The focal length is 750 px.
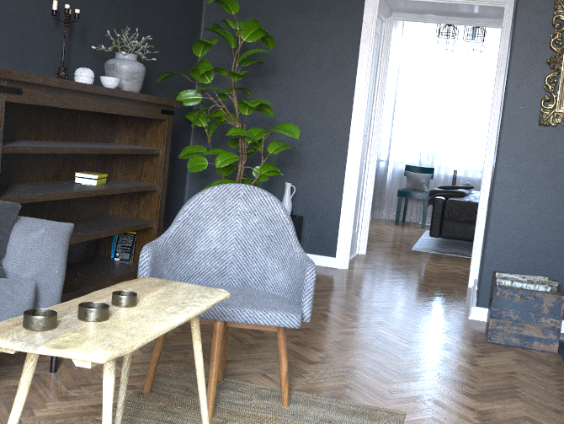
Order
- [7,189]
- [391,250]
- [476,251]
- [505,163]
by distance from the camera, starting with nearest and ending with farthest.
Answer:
[7,189] → [505,163] → [476,251] → [391,250]

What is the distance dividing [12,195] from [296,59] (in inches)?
124

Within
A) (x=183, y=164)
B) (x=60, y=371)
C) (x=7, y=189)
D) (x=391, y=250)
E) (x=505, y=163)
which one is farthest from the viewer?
(x=391, y=250)

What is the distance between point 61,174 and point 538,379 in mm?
2860

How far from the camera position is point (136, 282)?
2233mm

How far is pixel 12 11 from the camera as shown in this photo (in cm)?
387

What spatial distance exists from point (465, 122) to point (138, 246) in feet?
20.8

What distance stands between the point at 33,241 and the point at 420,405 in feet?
5.40

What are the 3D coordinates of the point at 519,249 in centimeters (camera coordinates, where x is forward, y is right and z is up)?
(461, 149, -24)

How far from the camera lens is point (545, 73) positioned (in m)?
4.50

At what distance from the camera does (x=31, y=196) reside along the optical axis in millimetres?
3563

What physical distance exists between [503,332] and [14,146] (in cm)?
270

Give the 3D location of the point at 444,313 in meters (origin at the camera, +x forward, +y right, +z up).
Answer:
(4.78, 1.05, -0.65)

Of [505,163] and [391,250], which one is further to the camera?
[391,250]

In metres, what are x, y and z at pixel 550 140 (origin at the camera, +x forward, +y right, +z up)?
(4.52, 1.65, 0.44)

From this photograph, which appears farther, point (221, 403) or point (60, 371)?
point (60, 371)

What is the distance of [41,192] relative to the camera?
12.2ft

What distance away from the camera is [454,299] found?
5258mm

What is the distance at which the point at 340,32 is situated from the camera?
595 cm

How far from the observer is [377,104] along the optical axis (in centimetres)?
681

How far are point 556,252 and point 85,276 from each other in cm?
284

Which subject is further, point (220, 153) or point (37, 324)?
point (220, 153)

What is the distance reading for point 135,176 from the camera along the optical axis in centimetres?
498
